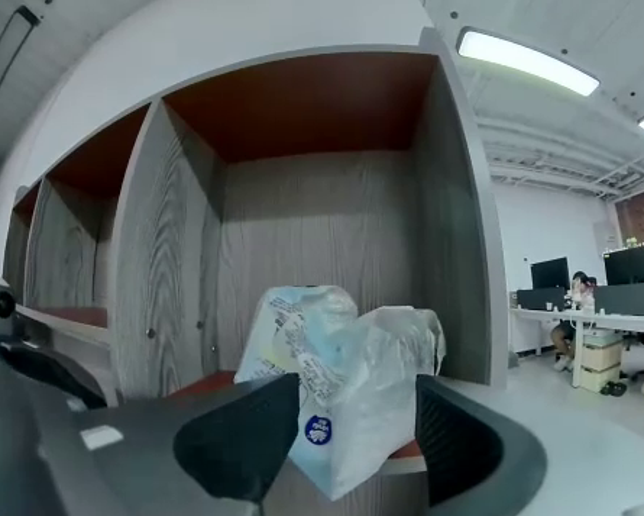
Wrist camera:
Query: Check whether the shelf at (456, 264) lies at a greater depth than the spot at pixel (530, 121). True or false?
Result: False
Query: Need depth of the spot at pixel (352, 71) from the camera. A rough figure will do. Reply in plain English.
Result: The depth is 0.15 m.
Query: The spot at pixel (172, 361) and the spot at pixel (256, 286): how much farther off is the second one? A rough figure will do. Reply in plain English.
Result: I'd say 0.07 m.
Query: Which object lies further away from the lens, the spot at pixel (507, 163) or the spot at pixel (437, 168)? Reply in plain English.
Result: That would be the spot at pixel (507, 163).
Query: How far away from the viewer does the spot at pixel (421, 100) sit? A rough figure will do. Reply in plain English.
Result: I'd estimate 0.17 m.
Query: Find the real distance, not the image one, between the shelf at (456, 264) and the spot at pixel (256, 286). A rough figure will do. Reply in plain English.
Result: Best guess: 0.21 m.
